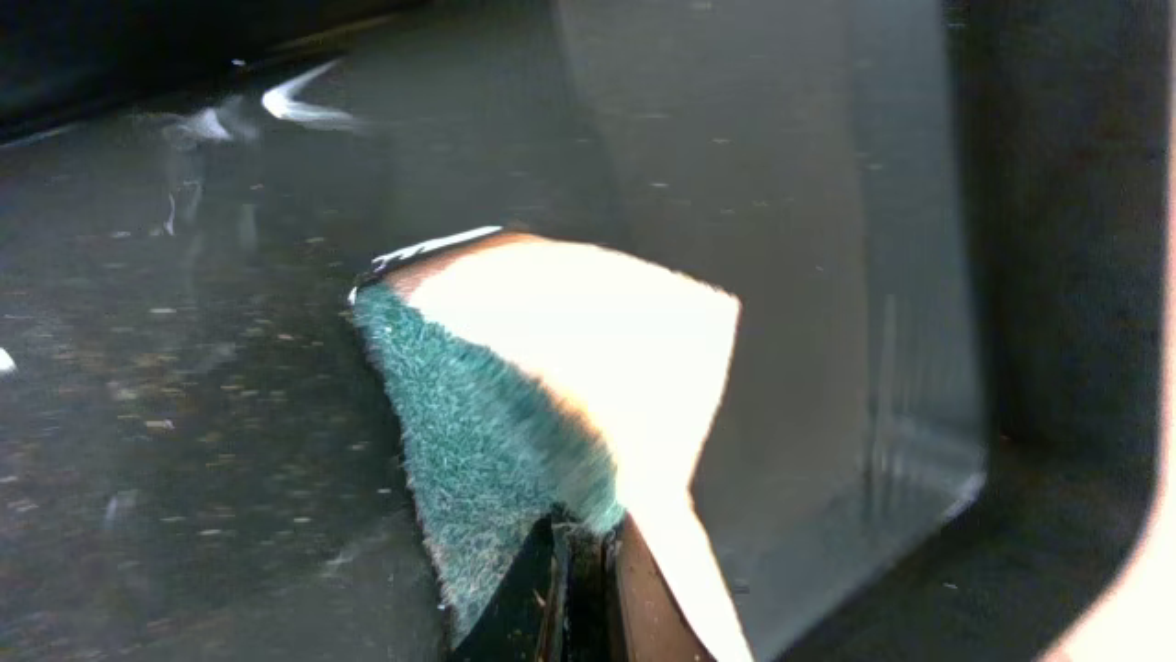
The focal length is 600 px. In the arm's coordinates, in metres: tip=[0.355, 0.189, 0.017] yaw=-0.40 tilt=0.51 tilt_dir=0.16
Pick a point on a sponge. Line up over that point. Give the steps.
Sponge: at (554, 368)
Where the gripper would land: (528, 478)
Offset right in the image ≈ 0.002 m
Offset up in the image ≈ 0.025 m
Image right, in the arm's axes = (cos(yaw), sin(yaw)) = (cos(-0.40), sin(-0.40)) = (0.921, -0.389)
Image up, in the arm's axes = (-sin(yaw), cos(yaw)) = (0.389, 0.921)
Move = offset right * image right + offset up * image up = 0.002 * (0.921, -0.389) + 0.025 * (0.389, 0.921) = (0.012, 0.022) m
Goal = tip + move = (0.355, 0.189) + (0.012, 0.022) = (0.367, 0.211) m
Length of the move = sqrt(0.012^2 + 0.022^2) = 0.025 m
Lined up already (within 0.02 m)? 0.025 >= 0.02, so no
